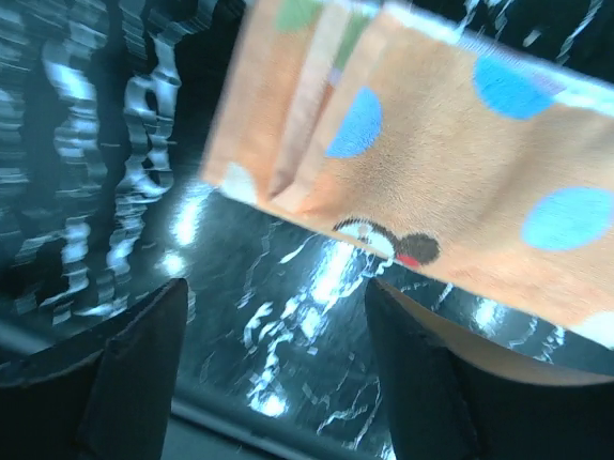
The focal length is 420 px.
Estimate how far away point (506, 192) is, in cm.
22.8
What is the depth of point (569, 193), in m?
0.217
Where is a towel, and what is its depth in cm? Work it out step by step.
Pixel: (377, 124)
Edges: (399, 262), (488, 40)
Apparent size = √((488 - 399)² + (262 - 40)²) = 239 px
Actual size ≈ 12.5 cm
Distance = focal length × actual size / apparent size = 420 × 12.5 / 239 = 22.0 cm
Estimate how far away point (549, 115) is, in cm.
21.2
